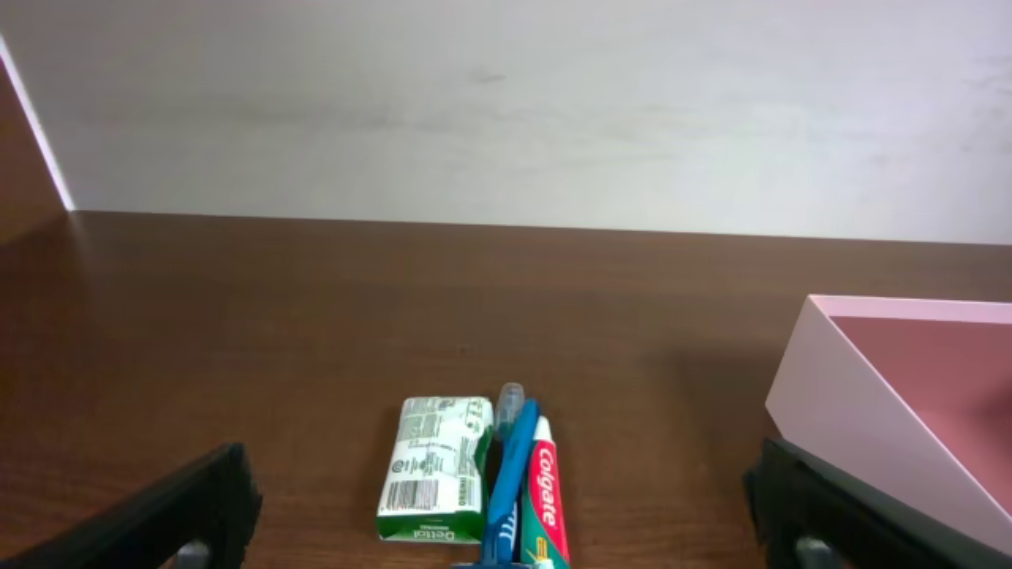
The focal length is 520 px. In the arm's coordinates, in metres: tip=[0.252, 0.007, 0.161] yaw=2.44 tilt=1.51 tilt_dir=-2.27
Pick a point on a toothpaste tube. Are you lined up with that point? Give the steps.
Toothpaste tube: at (543, 527)
Spot straight below the gripper: below the image
Offset right in the image ~ 0.022 m
Offset up in the image ~ 0.096 m
Image right, in the arm's axes = (cos(yaw), sin(yaw)) = (cos(2.44), sin(2.44)) = (-0.764, 0.645)
Image up, in the arm's axes = (-sin(yaw), cos(yaw)) = (-0.645, -0.764)
Move = offset right * image right + offset up * image up = 0.022 * (-0.764, 0.645) + 0.096 * (-0.645, -0.764) = (-0.079, -0.059) m
New position = tip + move = (0.252, 0.007) + (-0.079, -0.059) = (0.173, -0.052) m
Distance to move = sqrt((-0.079)**2 + (-0.059)**2) = 0.099 m
Lined up (within 0.02 m)? 0.099 >= 0.02, so no
